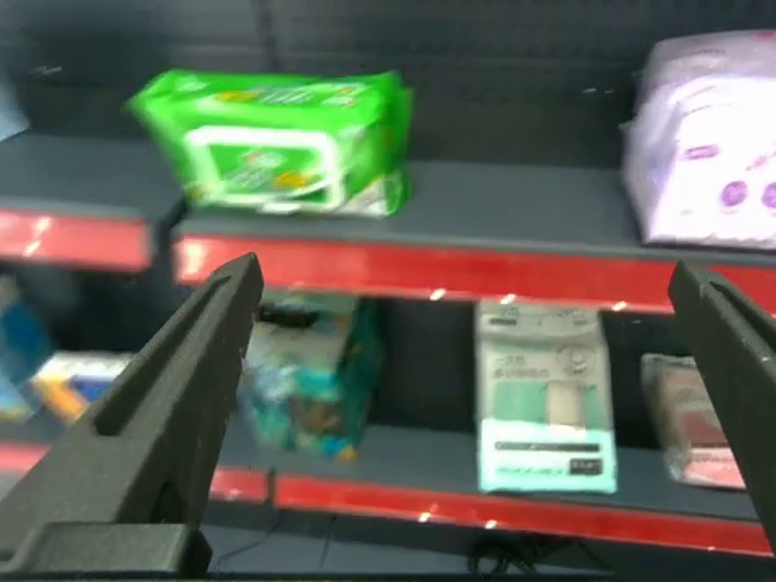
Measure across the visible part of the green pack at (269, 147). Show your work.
Physical span ≈ 11.0 cm
Edges: (269, 213), (270, 75)
Span in pixels = √((270 − 269)² + (213 − 75)²) = 138 px
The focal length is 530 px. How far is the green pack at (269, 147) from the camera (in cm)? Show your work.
Distance from the camera = focal length × physical span ÷ span in pixels = 530 × 11.0 ÷ 138 = 42.2 cm
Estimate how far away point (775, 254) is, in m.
0.406
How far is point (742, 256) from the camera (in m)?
0.403
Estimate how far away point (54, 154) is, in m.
0.519
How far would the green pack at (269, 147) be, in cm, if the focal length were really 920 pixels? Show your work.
Distance from the camera = focal length × physical span ÷ span in pixels = 920 × 11.0 ÷ 138 = 73.3 cm
